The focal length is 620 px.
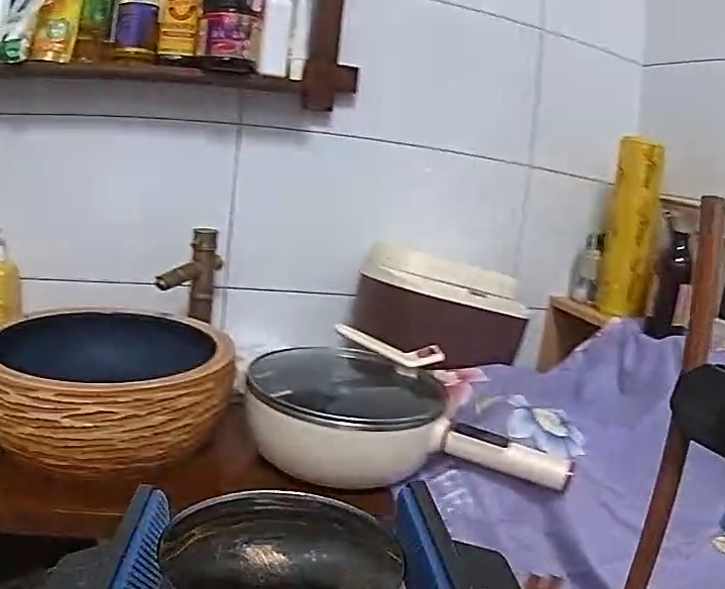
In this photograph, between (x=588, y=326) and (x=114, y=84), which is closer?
(x=114, y=84)

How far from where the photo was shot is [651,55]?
124.8 centimetres

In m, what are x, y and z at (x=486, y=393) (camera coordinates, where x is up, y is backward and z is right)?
(-0.146, -0.906, 0.187)

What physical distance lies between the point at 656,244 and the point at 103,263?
1051mm

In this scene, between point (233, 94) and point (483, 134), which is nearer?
point (233, 94)

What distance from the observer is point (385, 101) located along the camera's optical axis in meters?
1.13

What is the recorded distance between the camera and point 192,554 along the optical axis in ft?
0.40

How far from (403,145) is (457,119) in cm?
12.6

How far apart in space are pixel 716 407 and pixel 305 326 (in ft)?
3.49

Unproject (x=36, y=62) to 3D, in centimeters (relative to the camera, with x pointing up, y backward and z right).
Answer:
(38.5, -84.3, -50.8)

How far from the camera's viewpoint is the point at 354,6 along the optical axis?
107.2cm

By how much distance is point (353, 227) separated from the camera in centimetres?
116.2

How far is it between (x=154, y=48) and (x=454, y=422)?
0.74m

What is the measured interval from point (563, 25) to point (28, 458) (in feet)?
4.20

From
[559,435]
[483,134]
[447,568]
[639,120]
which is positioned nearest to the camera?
[447,568]

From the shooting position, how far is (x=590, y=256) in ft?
4.16

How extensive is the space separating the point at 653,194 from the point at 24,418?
114.1cm

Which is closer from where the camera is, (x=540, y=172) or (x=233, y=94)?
(x=233, y=94)

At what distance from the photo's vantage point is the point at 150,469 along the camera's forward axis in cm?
74.7

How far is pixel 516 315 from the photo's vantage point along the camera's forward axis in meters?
1.05

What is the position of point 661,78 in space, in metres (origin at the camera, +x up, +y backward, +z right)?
(0.490, -1.222, 0.685)

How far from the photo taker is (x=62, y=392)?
25.24 inches

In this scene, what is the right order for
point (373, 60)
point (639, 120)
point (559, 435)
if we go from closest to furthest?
point (559, 435), point (373, 60), point (639, 120)
